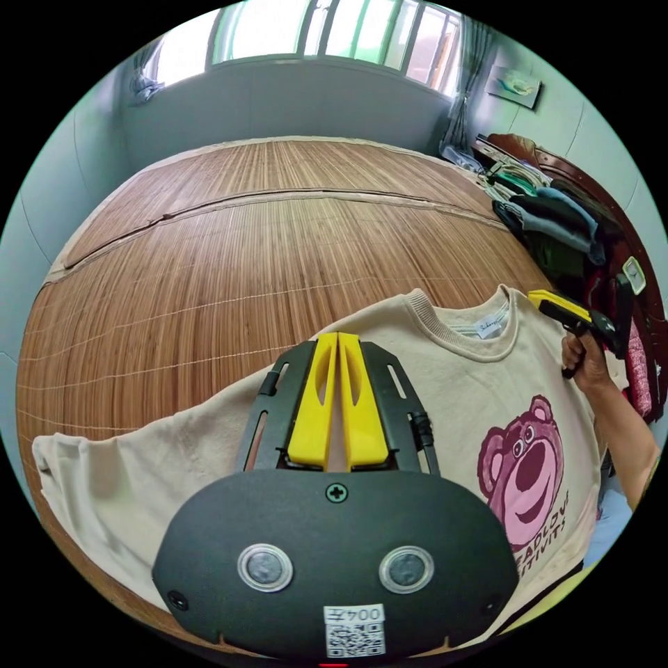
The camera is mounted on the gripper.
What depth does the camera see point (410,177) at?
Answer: Estimated at 494 mm.
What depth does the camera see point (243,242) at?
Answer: Estimated at 241 mm.
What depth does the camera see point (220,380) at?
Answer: Estimated at 160 mm.
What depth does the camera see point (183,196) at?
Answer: Estimated at 303 mm.
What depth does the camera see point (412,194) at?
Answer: Estimated at 408 mm.
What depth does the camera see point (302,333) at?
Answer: Estimated at 191 mm.
